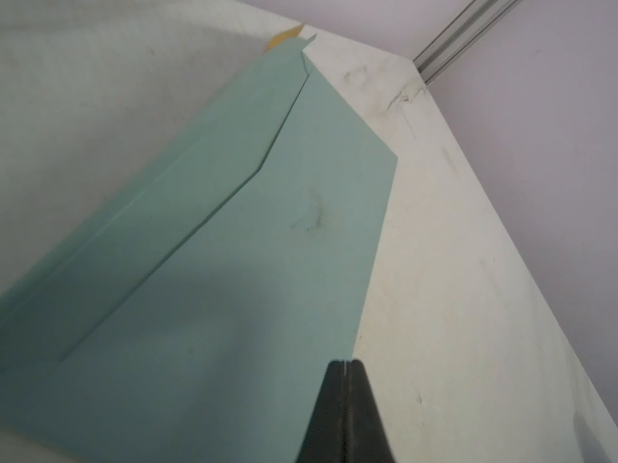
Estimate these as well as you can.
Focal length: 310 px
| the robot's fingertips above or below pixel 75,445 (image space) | above |
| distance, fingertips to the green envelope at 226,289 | 2.3 in |
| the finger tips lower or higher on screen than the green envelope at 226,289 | lower |
